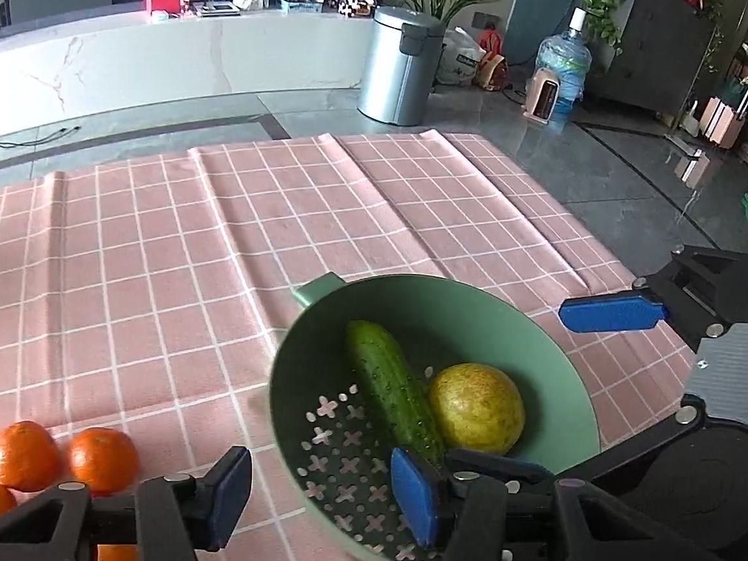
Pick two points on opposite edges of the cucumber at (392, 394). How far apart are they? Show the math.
Actual span ~ 3.0 cm
Opposite edges: (374, 404), (418, 381)
Span in pixels = sqrt((418 - 374)**2 + (404 - 381)**2) = 50 px
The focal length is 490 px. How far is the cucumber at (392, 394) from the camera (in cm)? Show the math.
Depth = focal length * actual span / span in pixels = 490 * 3.0 / 50 = 29.4 cm
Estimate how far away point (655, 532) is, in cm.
6.7
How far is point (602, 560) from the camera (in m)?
0.061
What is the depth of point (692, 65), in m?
2.173
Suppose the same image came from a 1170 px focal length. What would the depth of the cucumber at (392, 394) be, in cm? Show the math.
Depth = focal length * actual span / span in pixels = 1170 * 3.0 / 50 = 70.2 cm
